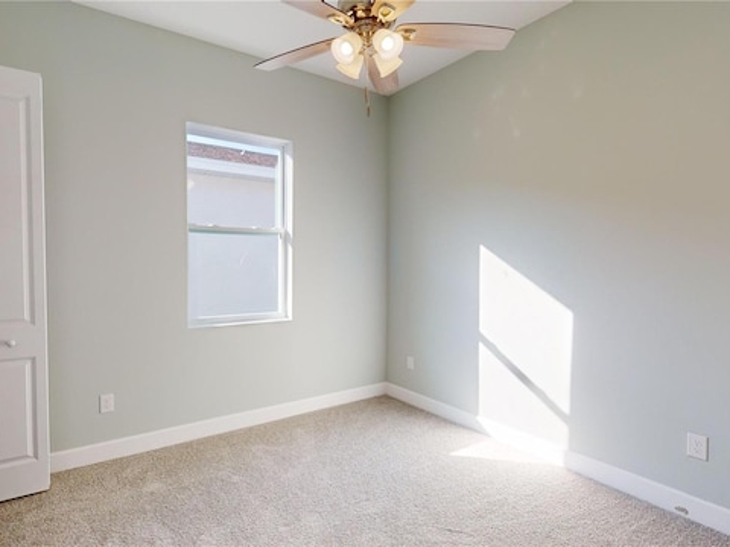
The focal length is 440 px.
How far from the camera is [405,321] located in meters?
3.94

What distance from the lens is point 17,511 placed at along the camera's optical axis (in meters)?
2.08

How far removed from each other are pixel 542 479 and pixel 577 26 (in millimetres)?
2700

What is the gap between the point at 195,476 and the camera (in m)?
2.50

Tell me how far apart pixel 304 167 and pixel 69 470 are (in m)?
2.61

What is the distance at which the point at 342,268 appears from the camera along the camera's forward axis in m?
3.79

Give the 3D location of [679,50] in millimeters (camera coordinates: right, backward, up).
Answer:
(1569, -2301, 1120)

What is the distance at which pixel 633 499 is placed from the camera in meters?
2.46

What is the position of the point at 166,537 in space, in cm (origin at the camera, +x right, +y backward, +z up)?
(-92, -195, -121)

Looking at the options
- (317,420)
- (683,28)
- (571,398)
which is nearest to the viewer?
(683,28)

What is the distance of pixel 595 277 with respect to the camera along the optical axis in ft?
8.71

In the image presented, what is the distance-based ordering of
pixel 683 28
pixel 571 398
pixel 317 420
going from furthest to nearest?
pixel 317 420 → pixel 571 398 → pixel 683 28

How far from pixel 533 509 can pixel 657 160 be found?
76.1 inches

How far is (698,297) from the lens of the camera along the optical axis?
2.28 m

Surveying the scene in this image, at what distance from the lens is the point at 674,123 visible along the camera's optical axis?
7.64 ft

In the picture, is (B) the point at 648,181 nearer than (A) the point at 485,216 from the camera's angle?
Yes

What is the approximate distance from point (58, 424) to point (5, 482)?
1.30 ft

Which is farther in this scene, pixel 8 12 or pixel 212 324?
pixel 212 324

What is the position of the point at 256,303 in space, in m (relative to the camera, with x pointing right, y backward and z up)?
(-0.87, -3.42, -0.24)

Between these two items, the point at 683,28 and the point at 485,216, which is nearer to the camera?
the point at 683,28

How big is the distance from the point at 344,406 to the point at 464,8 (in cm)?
306

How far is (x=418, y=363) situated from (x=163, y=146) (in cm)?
262

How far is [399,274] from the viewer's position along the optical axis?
3.98m
